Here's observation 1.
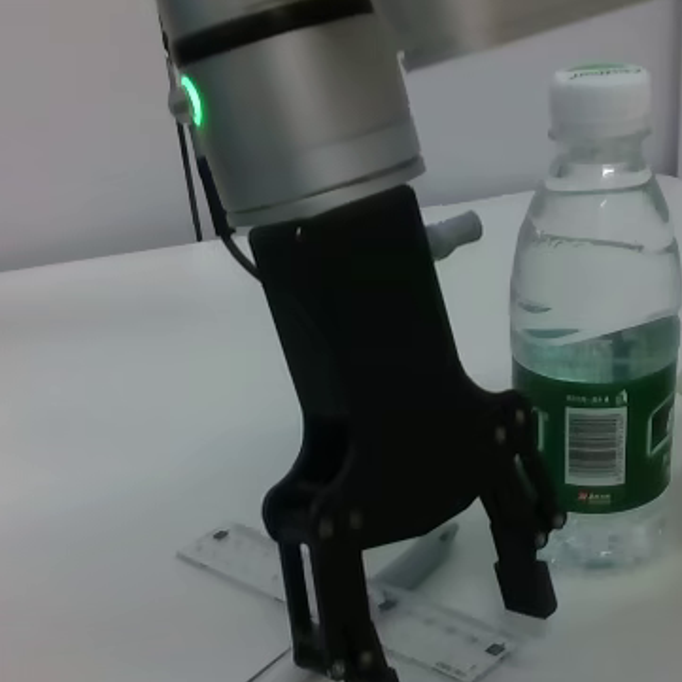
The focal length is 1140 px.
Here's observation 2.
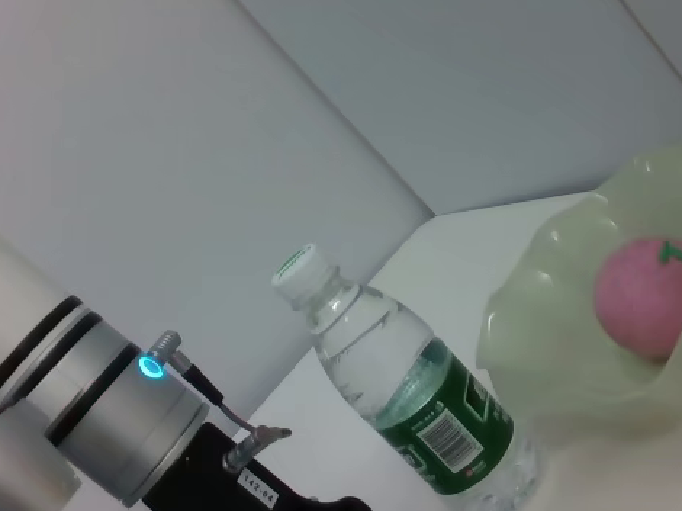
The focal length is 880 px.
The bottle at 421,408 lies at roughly 45.2cm from the camera.
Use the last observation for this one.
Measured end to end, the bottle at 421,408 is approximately 18.0cm.
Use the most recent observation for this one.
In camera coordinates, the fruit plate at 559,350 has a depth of 52.5cm.
